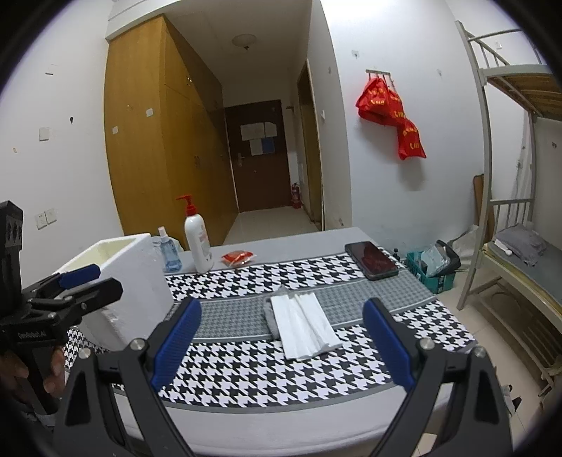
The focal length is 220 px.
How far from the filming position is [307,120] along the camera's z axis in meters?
2.511

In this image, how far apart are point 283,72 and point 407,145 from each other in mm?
3103

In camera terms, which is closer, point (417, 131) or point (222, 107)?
point (417, 131)

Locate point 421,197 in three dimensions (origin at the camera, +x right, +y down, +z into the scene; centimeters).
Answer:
(109.4, -32.7, 140.4)

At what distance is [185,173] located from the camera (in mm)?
1703

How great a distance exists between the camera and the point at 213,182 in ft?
8.481

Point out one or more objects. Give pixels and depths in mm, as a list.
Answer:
- grey cloth (272, 316): 323 mm
- houndstooth-covered table (245, 373): 247 mm
- small blue bottle (170, 254): 536 mm
- dark phone (372, 260): 458 mm
- red packet (237, 258): 528 mm
- folded white cloth (303, 327): 302 mm

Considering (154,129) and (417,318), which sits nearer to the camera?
(417,318)

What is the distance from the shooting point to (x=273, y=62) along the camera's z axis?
8.332ft

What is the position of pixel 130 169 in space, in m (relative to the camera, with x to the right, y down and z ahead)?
(-1.178, -0.547, 1.316)

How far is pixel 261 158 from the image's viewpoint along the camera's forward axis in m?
3.727

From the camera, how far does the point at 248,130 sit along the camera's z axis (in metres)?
3.522

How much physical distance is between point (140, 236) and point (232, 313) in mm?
226

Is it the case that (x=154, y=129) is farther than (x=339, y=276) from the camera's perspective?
Yes

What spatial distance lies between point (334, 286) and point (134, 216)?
170.7 centimetres

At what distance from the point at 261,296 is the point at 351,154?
1.207 meters

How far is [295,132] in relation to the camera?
3.295 meters

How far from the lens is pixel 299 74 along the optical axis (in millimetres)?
2187
